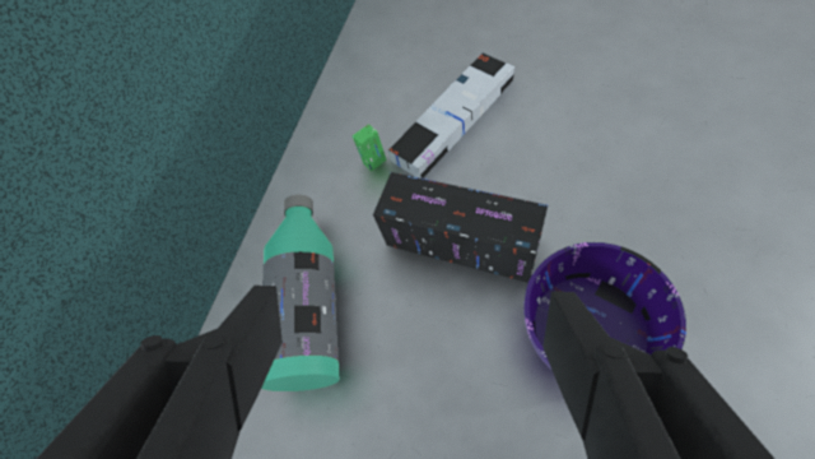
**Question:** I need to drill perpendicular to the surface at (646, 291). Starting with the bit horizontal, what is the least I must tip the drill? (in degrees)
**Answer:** 13

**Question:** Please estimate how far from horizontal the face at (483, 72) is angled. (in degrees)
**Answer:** 0

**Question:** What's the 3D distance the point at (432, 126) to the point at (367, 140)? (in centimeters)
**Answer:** 7.8

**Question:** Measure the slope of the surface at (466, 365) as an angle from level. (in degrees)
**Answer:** 0

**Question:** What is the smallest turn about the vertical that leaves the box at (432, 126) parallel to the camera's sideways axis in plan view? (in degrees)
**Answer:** 49

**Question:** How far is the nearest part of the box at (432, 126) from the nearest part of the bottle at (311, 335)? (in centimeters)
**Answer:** 10.0

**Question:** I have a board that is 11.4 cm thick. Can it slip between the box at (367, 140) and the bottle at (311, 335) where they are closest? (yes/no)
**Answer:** no

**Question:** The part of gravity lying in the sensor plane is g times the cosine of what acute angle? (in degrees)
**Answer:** 61

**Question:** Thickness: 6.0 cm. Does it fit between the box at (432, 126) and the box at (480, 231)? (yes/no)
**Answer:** no

